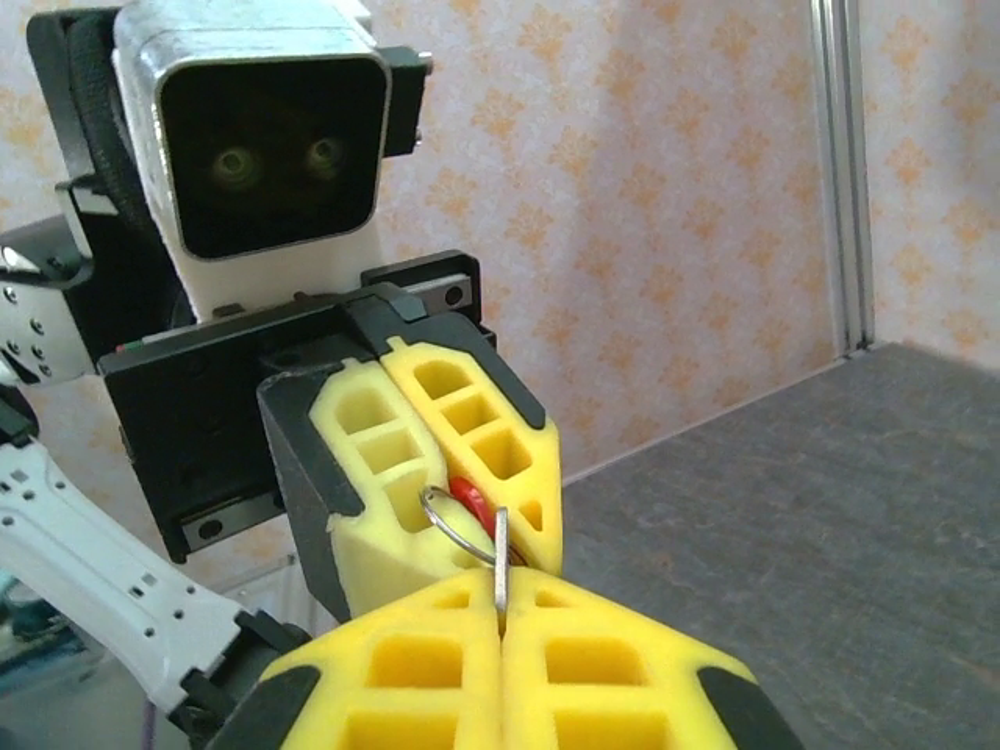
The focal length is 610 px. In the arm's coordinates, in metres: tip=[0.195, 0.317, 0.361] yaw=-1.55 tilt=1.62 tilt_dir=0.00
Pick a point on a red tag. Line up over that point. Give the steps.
Red tag: pixel (463, 491)
Going straight down, the gripper lands: below the image
Offset right in the image ~ -0.008 m
Offset up in the image ~ 0.028 m
Image right, in the arm's axes = (cos(yaw), sin(yaw)) = (cos(-1.55), sin(-1.55)) = (0.021, -1.000)
Image up, in the arm's axes = (-sin(yaw), cos(yaw)) = (1.000, 0.021)
Move = offset right * image right + offset up * image up = -0.008 * (0.021, -1.000) + 0.028 * (1.000, 0.021) = (0.028, 0.009) m
New position = tip + move = (0.195, 0.317) + (0.028, 0.009) = (0.223, 0.326) m
Distance to move = sqrt(0.028**2 + 0.009**2) = 0.029 m
Lined up to begin with (within 0.02 m)? 0.029 >= 0.02, so no
